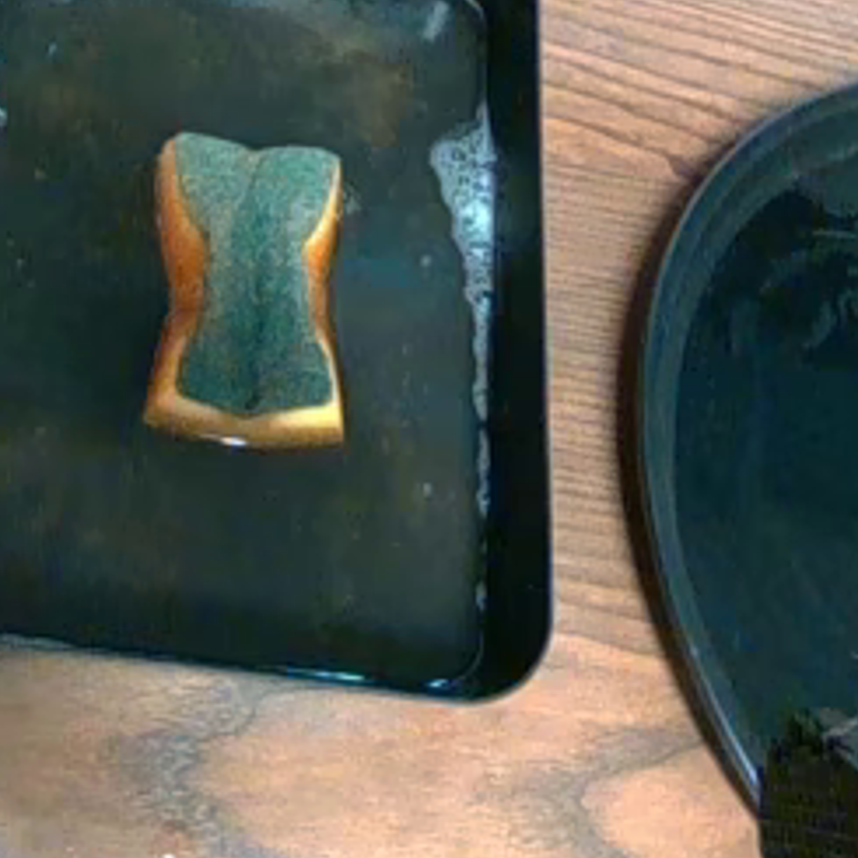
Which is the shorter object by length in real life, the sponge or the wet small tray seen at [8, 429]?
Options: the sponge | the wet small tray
the sponge
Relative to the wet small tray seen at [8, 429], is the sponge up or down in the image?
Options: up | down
up
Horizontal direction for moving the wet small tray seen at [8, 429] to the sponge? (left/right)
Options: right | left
right
